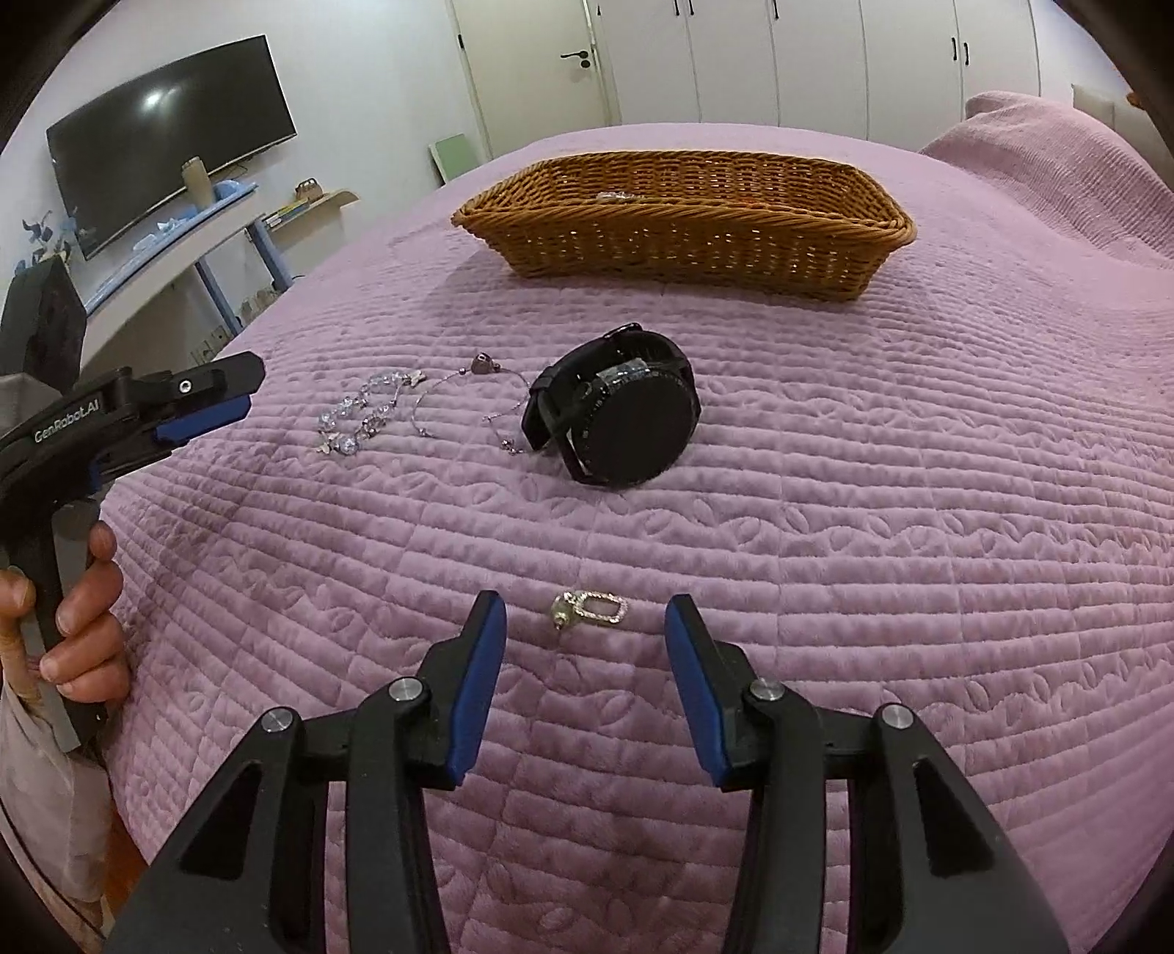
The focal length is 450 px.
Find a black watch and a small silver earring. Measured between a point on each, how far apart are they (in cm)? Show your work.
Black watch: at (624, 423), depth ≈ 15.0 cm
Small silver earring: at (591, 610), depth ≈ 13.3 cm
Offset across the image ≈ 6.0 cm
Depth offset = 15.0 − 13.3 = 1.7 cm
Distance = √(offset across the image² + depth offset²) = √(6.0² + 1.7²) = 6.2 cm
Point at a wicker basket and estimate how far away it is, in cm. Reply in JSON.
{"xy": [690, 235], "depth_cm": 22.0}
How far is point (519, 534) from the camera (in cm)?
15.5
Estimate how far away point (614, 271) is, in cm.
27.0
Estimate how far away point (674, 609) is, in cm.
11.2
